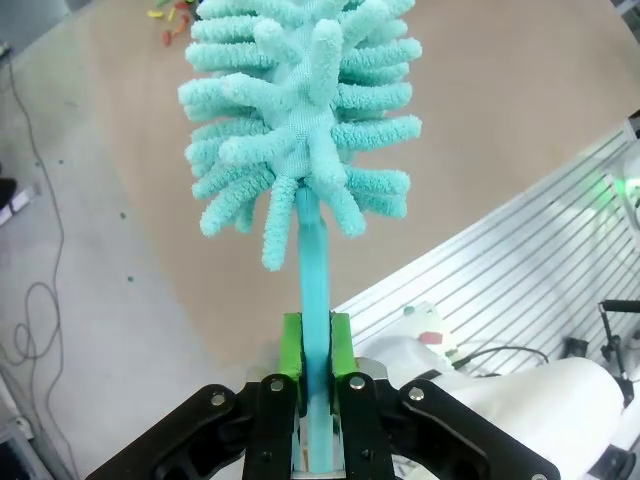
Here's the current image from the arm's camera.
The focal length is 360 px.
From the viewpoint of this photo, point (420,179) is 18.3 inches away.
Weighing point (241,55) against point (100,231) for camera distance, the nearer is point (241,55).
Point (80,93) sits 49.9 inches from the camera.
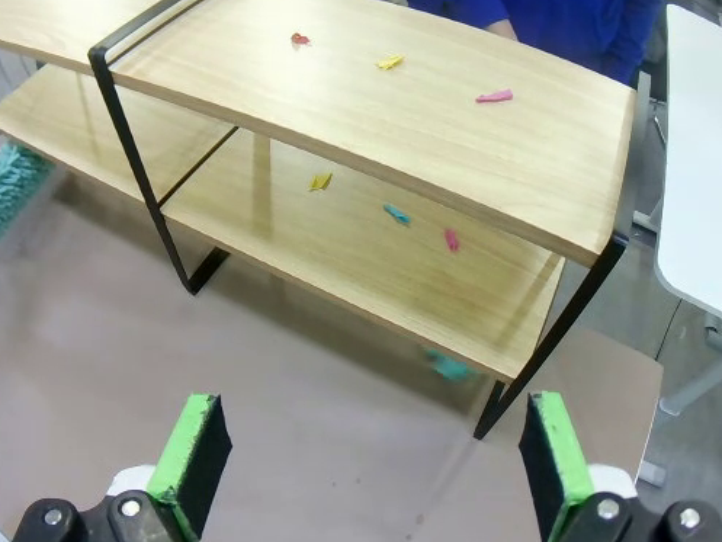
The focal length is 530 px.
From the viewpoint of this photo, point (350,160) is 12.8 inches away.
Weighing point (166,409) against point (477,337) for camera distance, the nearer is point (477,337).
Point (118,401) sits 22.3 inches from the camera.
